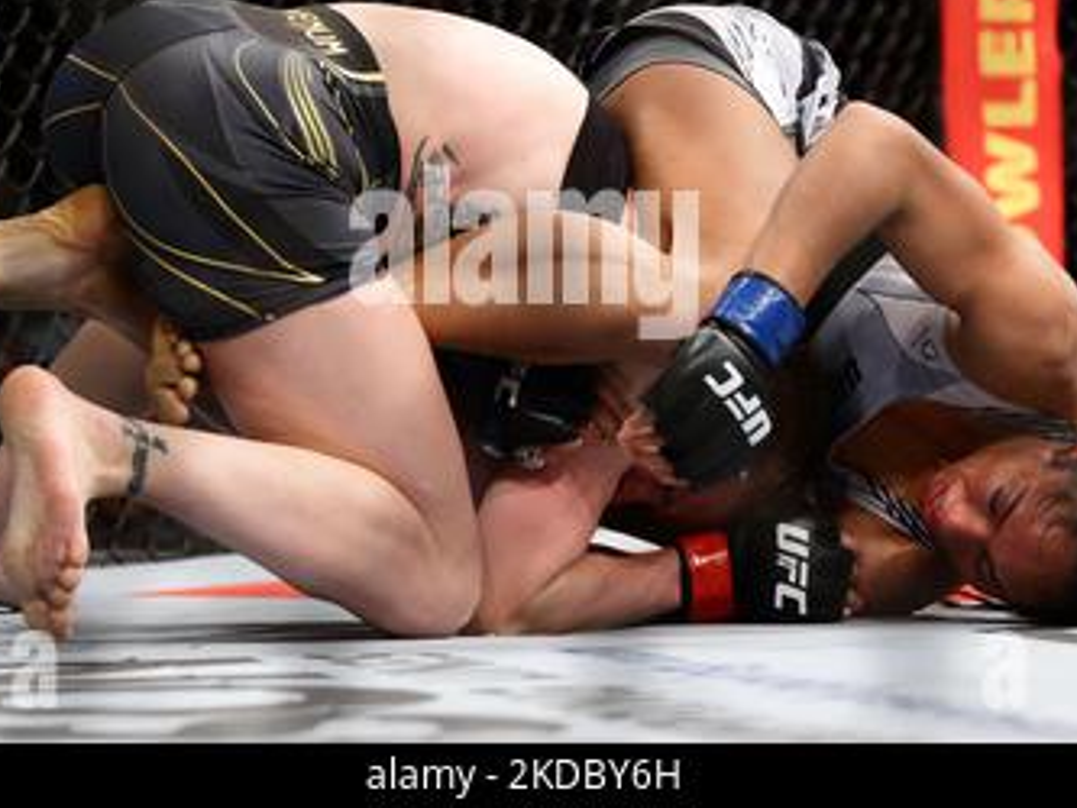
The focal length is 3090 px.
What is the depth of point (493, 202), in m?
3.174
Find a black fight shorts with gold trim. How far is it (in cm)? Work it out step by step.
Location: (228, 153)
Opposite edges: (108, 24), (347, 289)
Size in the image = sqrt((347 - 108)**2 + (289 - 24)**2) = 357 px
True size ~ 35.0 cm
Distance from the camera = focal length * true size / size in the image = 3090 * 35.0 / 357 = 302.9 cm
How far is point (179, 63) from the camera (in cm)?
305.1
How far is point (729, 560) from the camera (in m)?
3.206
